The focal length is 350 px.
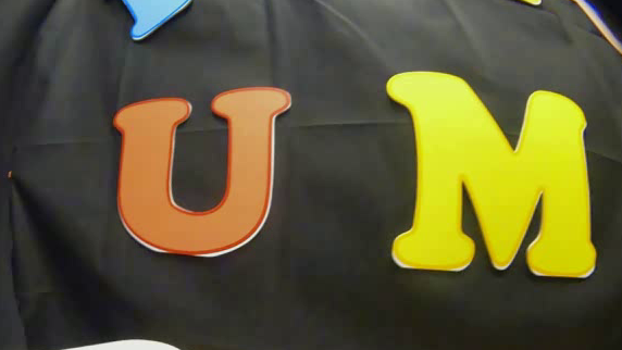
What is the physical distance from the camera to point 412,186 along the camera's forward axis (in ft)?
1.51

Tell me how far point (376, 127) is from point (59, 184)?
576 mm

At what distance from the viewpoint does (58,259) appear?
0.52 m

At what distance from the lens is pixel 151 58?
589 mm

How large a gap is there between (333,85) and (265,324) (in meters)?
0.41

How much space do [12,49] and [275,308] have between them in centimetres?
88.2

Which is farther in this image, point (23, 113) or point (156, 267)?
point (23, 113)

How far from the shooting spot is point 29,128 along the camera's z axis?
1.879 ft

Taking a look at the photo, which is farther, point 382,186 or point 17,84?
point 17,84

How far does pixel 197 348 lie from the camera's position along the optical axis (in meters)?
0.45

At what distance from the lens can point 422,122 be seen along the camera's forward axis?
18.78 inches

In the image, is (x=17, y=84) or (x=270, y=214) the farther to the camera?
(x=17, y=84)

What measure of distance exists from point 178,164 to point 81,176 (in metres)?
0.21

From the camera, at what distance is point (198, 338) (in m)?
0.46

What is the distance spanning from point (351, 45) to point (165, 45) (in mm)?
337

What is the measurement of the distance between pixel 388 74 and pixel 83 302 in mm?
704

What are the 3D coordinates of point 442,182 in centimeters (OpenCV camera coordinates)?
(18.0, 0.0, 45.5)

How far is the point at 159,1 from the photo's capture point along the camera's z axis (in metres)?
0.62

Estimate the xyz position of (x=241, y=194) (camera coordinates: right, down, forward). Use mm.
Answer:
(-99, 31, 495)

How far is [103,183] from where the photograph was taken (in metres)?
0.54

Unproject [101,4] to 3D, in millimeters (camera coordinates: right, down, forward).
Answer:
(-431, -516, 654)
